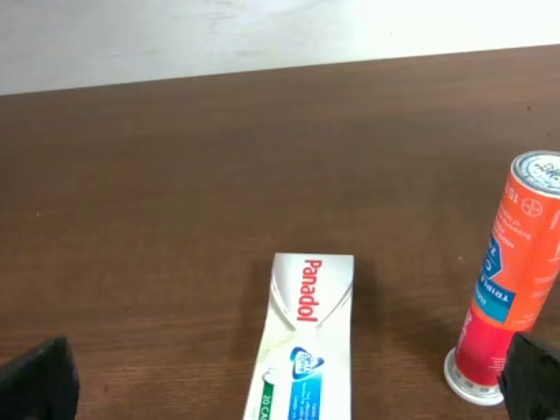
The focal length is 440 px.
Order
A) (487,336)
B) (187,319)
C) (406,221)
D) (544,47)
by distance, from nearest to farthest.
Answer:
(487,336) < (187,319) < (406,221) < (544,47)

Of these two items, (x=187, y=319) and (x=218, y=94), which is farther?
(x=218, y=94)

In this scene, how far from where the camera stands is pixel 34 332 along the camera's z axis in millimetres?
293

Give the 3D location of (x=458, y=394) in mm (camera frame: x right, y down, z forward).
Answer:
(94, 97, 230)

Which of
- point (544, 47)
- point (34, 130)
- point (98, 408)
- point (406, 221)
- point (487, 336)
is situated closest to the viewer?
point (487, 336)

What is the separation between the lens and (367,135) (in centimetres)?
43.6

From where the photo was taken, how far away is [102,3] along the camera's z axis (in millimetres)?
538

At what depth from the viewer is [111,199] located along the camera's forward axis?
39.6 centimetres

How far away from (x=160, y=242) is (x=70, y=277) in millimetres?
68

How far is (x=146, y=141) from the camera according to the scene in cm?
47.3

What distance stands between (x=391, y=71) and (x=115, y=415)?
47.4 centimetres

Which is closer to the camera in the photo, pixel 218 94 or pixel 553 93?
pixel 553 93

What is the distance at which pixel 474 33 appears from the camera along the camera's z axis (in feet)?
1.824

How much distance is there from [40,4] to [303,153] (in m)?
0.388

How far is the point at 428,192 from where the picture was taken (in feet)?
1.178

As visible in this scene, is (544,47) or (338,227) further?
(544,47)

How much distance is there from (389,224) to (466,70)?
302mm

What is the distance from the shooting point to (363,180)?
379 millimetres

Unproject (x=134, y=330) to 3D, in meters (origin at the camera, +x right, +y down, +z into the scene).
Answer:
(-0.092, 0.077, 0.285)

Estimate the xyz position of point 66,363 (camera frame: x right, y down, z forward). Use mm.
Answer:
(-45, 32, 94)

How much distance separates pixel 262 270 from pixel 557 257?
7.67 inches

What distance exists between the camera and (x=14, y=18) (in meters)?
0.550

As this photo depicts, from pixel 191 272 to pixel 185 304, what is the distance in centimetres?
2.9
